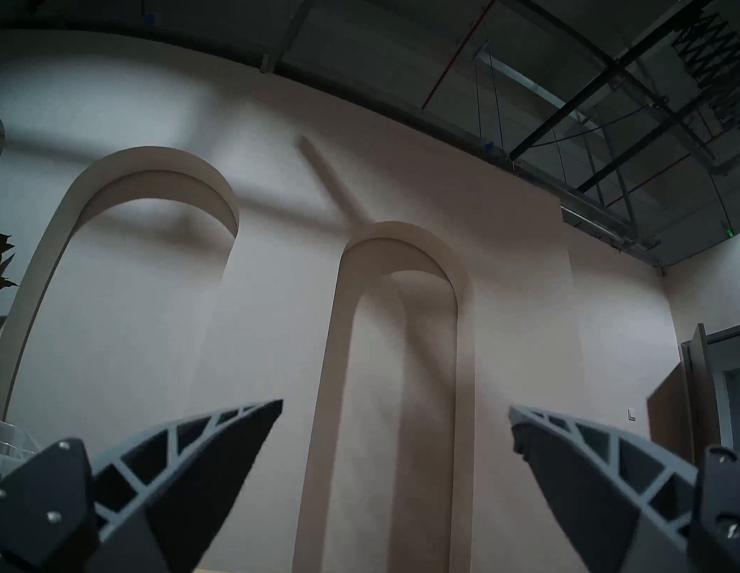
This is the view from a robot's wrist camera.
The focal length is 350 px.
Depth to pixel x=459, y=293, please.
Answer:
Its depth is about 207.8 cm.
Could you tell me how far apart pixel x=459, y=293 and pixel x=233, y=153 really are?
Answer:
Straight line: 147.5 cm.
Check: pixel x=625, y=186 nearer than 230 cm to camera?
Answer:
no
